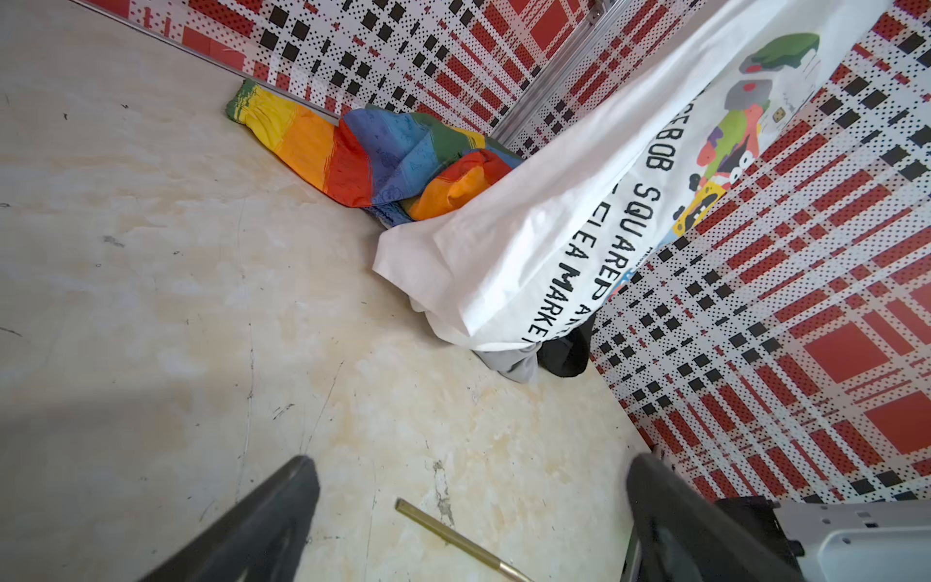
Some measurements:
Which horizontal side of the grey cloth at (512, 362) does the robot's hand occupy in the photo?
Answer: left
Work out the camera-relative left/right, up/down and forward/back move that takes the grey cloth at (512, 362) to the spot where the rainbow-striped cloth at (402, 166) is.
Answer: left by 13.9 cm, up by 23.3 cm and back by 2.6 cm
